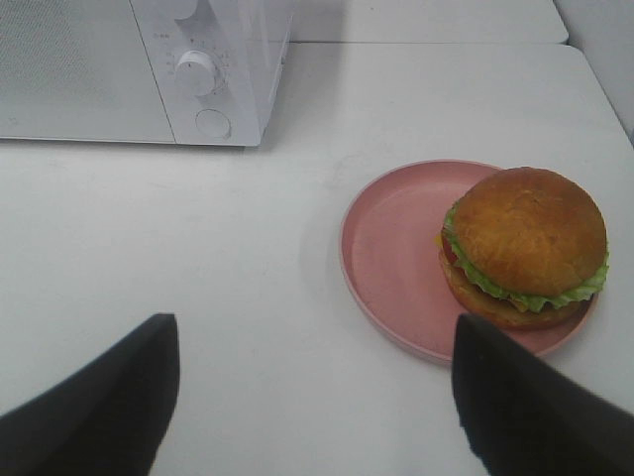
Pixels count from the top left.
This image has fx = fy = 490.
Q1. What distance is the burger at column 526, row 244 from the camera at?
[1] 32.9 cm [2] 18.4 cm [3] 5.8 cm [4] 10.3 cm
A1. 1

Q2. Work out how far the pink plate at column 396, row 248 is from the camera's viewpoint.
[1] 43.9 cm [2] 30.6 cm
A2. 1

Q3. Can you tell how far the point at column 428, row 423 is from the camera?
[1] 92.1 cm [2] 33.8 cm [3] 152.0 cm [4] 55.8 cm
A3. 2

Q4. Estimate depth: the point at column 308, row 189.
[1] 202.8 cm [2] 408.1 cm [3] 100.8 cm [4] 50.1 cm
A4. 4

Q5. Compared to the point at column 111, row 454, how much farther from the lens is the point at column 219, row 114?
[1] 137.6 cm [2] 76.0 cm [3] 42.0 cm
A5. 3

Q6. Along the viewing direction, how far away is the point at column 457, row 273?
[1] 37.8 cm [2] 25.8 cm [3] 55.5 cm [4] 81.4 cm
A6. 1

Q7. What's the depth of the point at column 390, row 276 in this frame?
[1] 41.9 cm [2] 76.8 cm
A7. 1

